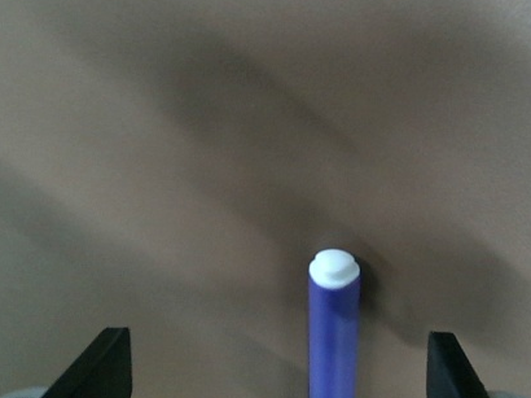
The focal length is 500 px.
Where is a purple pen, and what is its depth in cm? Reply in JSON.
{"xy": [332, 270], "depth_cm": 15.0}
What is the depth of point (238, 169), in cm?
15.0
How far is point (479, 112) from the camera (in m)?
0.132
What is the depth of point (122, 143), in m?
0.153
